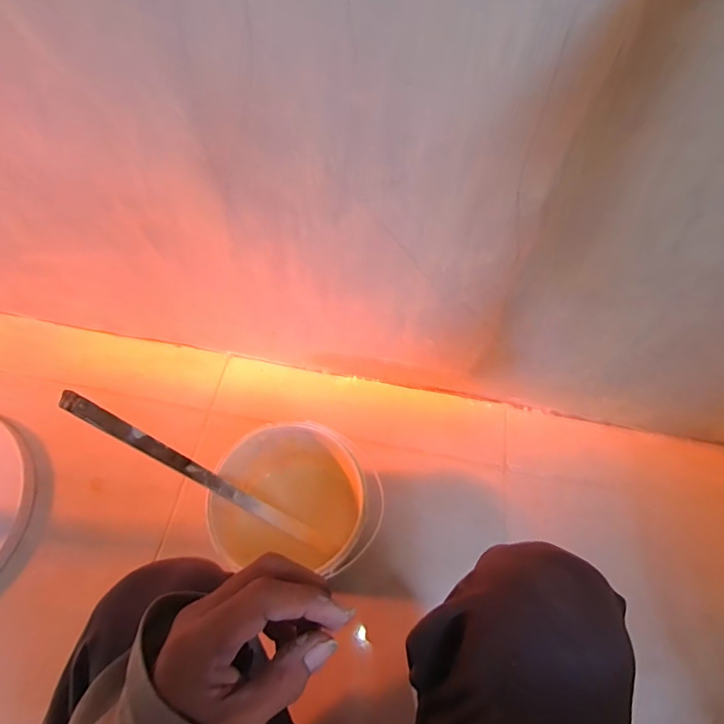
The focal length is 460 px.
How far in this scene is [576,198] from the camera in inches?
17.05

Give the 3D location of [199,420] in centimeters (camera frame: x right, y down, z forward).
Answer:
(-27.1, 9.7, 77.1)

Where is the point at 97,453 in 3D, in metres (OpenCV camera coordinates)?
(-0.428, 0.149, 0.748)

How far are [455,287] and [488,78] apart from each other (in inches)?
9.98

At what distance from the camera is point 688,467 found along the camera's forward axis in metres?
0.764

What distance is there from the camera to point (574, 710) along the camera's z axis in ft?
0.924

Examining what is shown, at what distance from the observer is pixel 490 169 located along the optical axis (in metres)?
0.417

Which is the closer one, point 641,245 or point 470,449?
point 641,245

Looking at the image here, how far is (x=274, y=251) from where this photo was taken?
1.883 ft

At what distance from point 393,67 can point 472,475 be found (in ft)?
1.907

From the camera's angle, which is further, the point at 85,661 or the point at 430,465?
the point at 430,465

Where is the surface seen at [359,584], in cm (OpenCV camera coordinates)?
(-0.3, 32.9, 68.5)

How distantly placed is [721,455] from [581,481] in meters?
0.250

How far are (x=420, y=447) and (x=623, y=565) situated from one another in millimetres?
349

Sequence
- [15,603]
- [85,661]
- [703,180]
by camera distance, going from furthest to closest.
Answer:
[15,603]
[703,180]
[85,661]

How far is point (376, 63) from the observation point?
35.7cm

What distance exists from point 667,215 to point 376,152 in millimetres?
279

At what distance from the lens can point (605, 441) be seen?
2.610ft

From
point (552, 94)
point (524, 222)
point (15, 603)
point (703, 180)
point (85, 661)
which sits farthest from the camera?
point (15, 603)

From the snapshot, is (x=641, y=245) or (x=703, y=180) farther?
(x=641, y=245)

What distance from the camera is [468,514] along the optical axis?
2.345 feet

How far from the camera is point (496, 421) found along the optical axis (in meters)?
0.802

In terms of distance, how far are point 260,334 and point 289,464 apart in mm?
229
